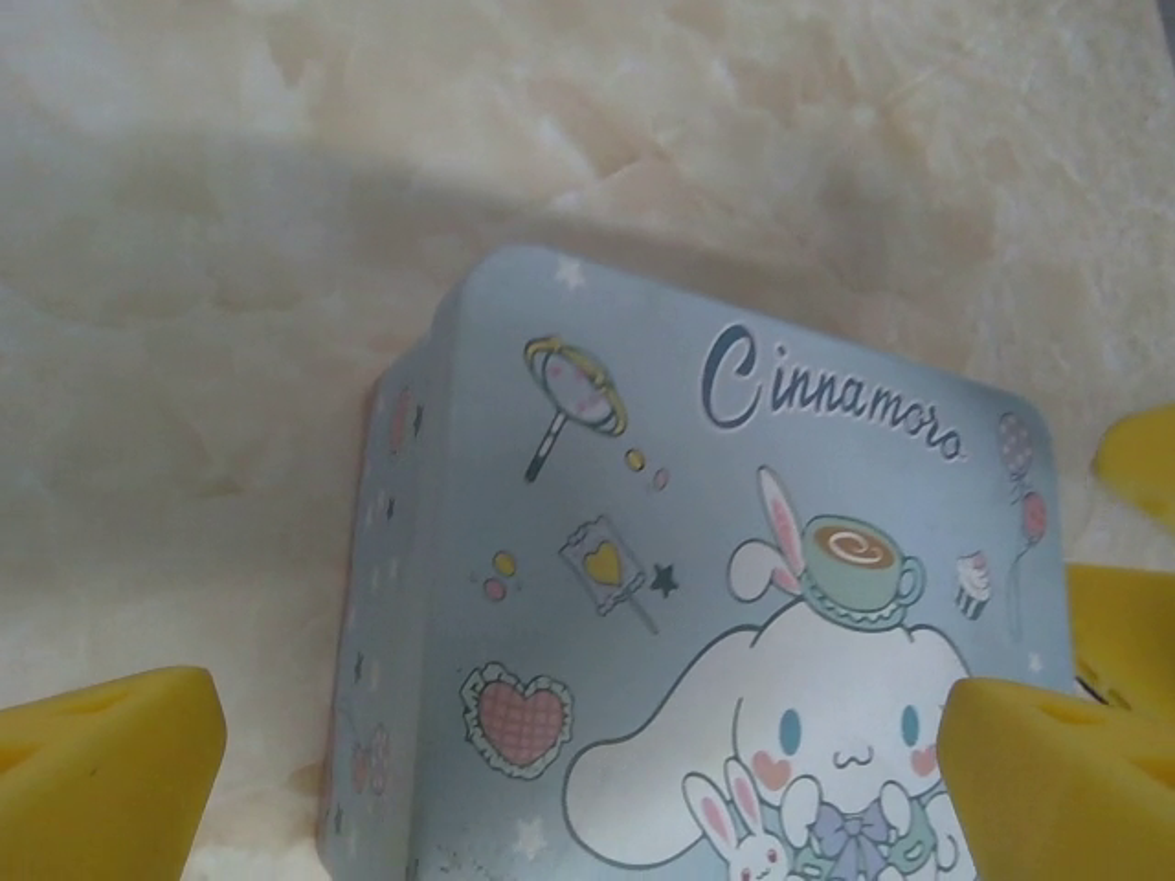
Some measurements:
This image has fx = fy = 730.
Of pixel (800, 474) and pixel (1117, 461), pixel (1117, 461) is higher.
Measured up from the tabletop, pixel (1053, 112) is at zero centimetres.
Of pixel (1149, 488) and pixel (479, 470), pixel (479, 470) is lower.
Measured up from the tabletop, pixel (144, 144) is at zero centimetres.
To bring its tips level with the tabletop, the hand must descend ten centimetres.
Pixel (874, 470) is eight centimetres above the tabletop.
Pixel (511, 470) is eight centimetres above the tabletop.
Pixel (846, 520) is eight centimetres above the tabletop.
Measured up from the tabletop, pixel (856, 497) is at eight centimetres.
